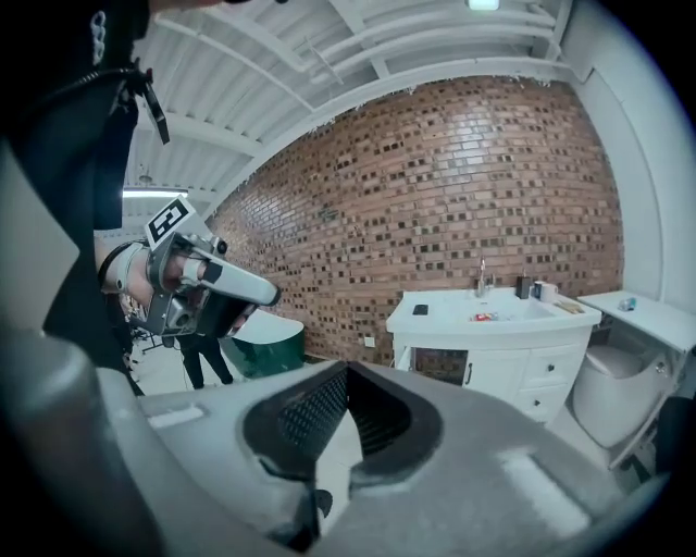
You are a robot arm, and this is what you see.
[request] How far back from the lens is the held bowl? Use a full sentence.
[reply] I don't see the held bowl anywhere in the frame.
[request] I need to know if the cabinet is closer than 11 in to the camera. Yes or no?
[reply] No.
